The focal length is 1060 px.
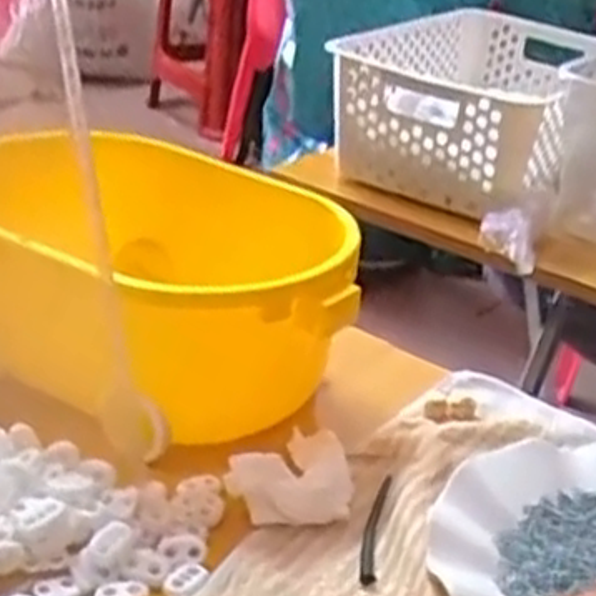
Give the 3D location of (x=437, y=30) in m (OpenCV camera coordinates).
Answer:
(0.138, -0.261, 1.068)

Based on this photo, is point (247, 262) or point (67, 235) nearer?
point (67, 235)

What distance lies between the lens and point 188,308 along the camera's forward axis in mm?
505

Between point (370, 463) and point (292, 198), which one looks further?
point (292, 198)

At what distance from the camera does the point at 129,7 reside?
287.3 centimetres

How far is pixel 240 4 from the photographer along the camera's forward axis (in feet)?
7.637

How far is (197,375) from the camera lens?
526 millimetres

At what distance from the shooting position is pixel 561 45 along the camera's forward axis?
3.665 feet

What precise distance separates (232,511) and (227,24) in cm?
198.9

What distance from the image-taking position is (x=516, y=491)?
527mm

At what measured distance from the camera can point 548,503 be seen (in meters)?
0.523

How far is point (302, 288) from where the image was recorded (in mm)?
519

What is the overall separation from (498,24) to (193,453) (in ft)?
2.331

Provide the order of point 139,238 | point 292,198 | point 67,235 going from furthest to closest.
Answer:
point 139,238 > point 292,198 > point 67,235

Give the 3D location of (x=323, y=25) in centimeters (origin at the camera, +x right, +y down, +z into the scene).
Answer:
(4.4, -41.3, 169.0)

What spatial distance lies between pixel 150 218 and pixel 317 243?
121 mm

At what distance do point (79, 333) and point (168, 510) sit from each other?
0.358 ft

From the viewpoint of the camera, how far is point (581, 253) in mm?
861

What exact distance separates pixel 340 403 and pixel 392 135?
34.5 cm

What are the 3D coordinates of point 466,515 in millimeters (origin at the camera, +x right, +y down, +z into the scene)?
(81, 105, 501)

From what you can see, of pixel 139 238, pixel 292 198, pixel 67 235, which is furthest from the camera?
pixel 139 238

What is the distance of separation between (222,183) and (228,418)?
0.562 ft
